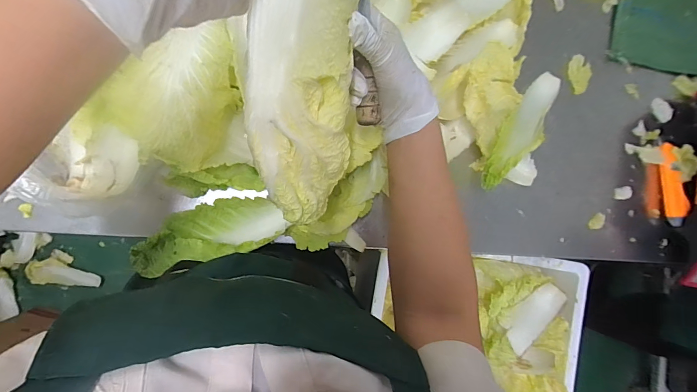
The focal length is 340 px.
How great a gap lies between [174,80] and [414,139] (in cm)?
27.7

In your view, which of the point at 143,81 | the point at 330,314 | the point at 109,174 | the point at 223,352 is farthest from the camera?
the point at 109,174

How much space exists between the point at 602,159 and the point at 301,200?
0.593 m

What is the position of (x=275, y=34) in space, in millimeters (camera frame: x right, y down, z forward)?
(-51, -113, 240)

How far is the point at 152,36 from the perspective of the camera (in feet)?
0.698

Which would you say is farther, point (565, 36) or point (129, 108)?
point (565, 36)

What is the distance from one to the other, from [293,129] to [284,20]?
0.077 m

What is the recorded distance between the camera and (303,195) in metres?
0.305

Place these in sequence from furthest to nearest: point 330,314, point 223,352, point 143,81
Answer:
1. point 143,81
2. point 330,314
3. point 223,352

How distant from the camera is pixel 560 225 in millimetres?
574

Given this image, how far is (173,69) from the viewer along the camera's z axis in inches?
15.29

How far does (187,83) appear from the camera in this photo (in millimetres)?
388

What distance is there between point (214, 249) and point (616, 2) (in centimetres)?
79.4

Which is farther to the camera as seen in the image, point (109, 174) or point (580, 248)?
point (580, 248)

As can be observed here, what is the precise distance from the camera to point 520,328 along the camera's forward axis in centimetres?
58.9

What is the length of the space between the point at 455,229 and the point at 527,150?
263mm

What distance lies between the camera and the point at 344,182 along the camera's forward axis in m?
0.471

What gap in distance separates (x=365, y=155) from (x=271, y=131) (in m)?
0.174

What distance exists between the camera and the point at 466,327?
32.1cm

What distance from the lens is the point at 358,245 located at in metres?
0.496

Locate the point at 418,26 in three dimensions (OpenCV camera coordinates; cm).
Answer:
(8.7, -21.1, 42.4)

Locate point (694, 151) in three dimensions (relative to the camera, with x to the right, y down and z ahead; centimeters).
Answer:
(60.0, -7.6, 59.1)

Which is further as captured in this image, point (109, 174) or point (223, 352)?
point (109, 174)
